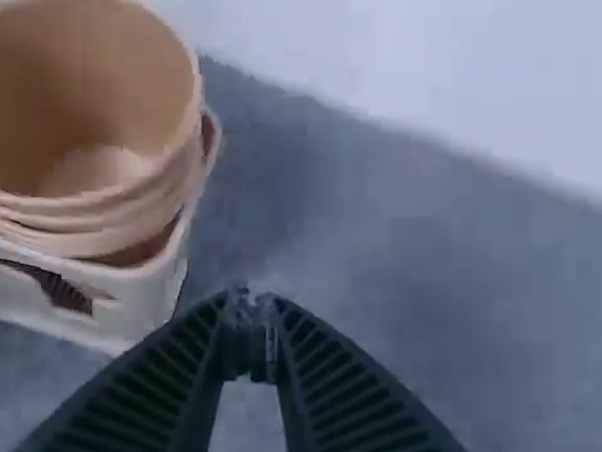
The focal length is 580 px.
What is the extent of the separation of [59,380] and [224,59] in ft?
0.818

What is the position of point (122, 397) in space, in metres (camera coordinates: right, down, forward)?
(-0.028, 0.027, 0.093)

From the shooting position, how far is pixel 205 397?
103 mm

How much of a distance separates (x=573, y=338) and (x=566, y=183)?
0.126 m

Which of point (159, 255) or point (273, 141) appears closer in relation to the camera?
point (159, 255)

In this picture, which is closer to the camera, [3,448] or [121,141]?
[121,141]

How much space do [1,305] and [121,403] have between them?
248 millimetres

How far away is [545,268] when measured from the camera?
1.383 feet

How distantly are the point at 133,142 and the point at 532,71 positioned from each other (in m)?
0.262

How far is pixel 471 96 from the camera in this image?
0.403 metres

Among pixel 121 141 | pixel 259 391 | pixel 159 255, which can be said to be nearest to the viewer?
pixel 159 255

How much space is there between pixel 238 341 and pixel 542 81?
33.2 centimetres

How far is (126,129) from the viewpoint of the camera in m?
0.245

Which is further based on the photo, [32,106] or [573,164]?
[573,164]

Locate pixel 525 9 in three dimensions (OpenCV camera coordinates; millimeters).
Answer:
(132, -127, 335)

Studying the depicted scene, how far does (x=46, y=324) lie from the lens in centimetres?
31.7

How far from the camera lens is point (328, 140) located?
1.405 feet

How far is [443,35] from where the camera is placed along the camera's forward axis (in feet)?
1.195

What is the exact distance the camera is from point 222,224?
1.237 ft

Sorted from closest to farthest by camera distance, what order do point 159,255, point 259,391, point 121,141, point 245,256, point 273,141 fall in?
point 159,255 → point 121,141 → point 259,391 → point 245,256 → point 273,141

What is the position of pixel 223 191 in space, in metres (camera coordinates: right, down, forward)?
(-0.052, -0.023, 0.388)

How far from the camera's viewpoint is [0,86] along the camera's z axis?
193 mm

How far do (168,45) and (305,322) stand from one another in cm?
11.3
